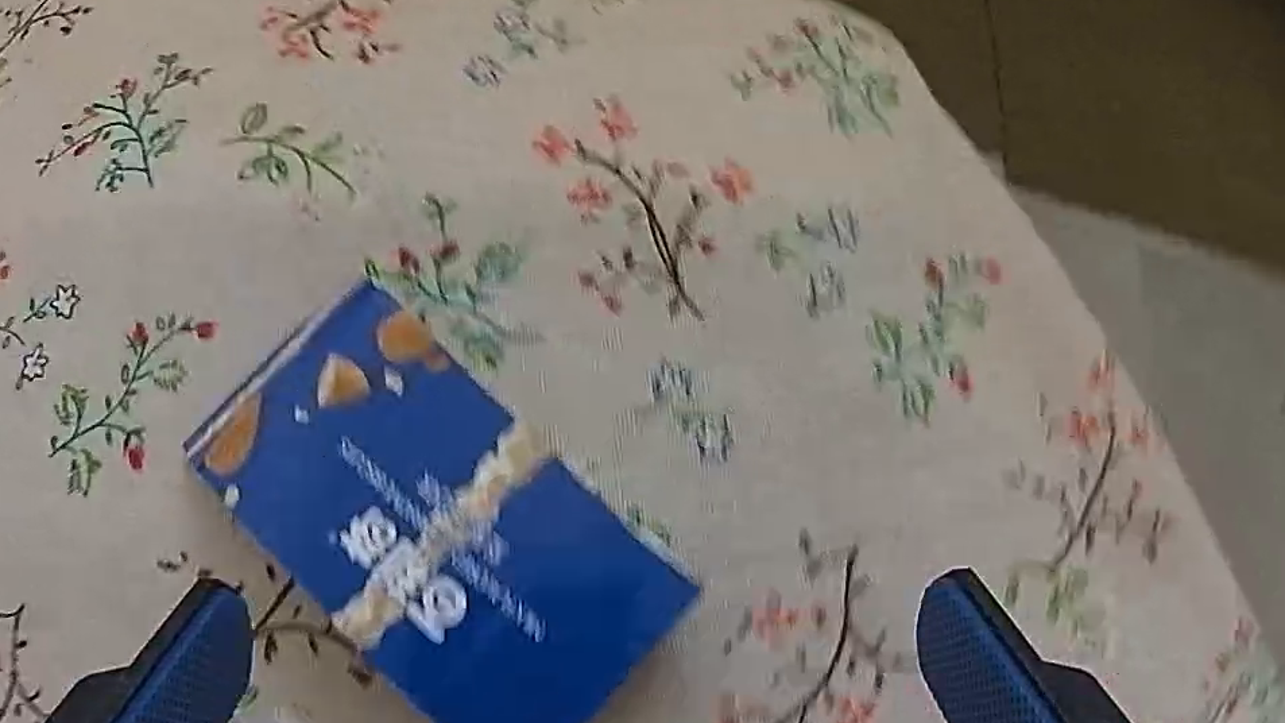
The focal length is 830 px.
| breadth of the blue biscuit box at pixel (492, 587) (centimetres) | 5.3 |
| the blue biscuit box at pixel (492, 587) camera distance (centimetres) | 15.3 |
